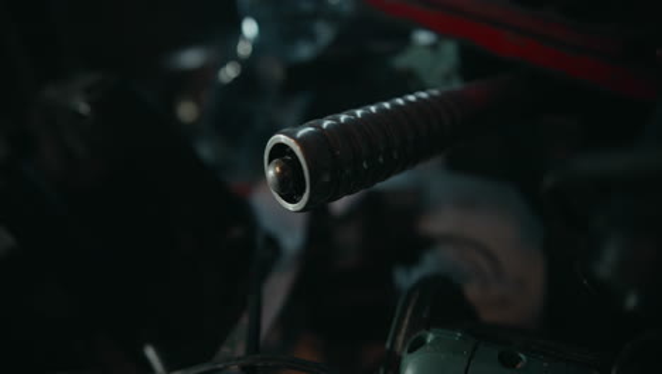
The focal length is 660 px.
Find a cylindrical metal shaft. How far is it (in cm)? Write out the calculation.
Location: (381, 139)
Endpoints: (268, 179), (525, 85)
Apparent size = sqrt((525 - 268)**2 + (179 - 85)**2) = 274 px
Real size ~ 10.0 cm
Depth = focal length * real size / apparent size = 660 * 10.0 / 274 = 24.1 cm
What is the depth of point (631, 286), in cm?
21.3
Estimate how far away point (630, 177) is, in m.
0.220
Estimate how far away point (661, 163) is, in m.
0.218
